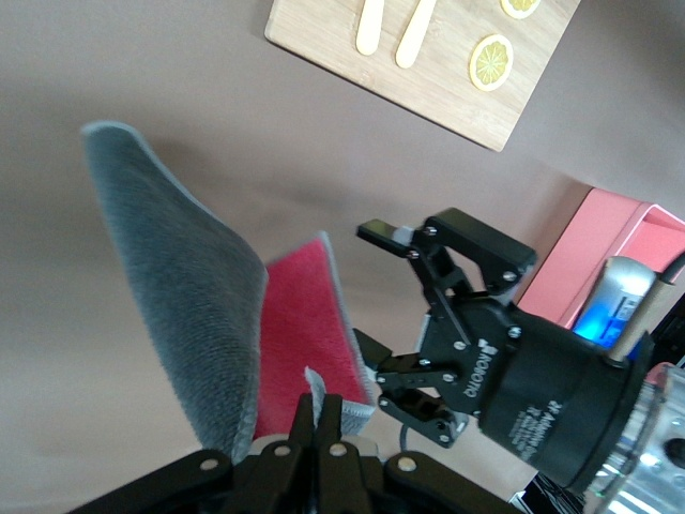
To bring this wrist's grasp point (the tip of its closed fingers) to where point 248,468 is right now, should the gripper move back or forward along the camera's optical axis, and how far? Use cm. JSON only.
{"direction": "back", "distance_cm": 5.3}

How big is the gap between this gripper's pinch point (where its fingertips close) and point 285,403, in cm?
8.9

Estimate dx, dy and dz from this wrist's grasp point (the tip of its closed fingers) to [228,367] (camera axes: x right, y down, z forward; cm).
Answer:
(-4.5, -1.2, 3.1)

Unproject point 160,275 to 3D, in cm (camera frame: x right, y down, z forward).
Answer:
(-10.1, 0.8, 22.5)

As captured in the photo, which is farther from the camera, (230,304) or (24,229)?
(24,229)

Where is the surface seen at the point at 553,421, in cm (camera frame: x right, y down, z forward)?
(12.6, 9.7, 24.9)

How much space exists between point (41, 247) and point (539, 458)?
1.484 ft

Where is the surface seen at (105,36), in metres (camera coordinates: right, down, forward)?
(-0.196, -0.183, 0.335)

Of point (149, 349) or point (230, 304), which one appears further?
point (149, 349)

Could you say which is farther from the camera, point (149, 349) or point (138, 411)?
point (138, 411)

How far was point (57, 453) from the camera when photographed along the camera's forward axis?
50.7 cm

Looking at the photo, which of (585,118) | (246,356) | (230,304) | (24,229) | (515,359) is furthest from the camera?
(585,118)

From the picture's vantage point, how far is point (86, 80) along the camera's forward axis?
34.3cm

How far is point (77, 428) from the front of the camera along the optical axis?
50.3 cm

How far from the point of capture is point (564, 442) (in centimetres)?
24.7

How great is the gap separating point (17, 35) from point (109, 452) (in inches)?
19.02

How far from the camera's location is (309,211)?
1.613 feet

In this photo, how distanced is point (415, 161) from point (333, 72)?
0.171 meters

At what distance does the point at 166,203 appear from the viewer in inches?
10.17

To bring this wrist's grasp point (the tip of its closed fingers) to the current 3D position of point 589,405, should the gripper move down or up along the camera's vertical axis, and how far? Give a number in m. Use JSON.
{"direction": "down", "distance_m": 0.022}

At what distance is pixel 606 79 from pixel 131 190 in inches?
24.65

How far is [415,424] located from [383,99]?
30.8 cm

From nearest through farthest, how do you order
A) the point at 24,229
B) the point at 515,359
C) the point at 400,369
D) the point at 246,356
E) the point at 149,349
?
the point at 246,356
the point at 515,359
the point at 400,369
the point at 24,229
the point at 149,349

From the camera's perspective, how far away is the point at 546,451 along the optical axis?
10.01 inches

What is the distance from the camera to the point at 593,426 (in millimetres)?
238

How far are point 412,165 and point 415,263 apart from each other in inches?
10.26

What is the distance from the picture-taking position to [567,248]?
0.668 meters
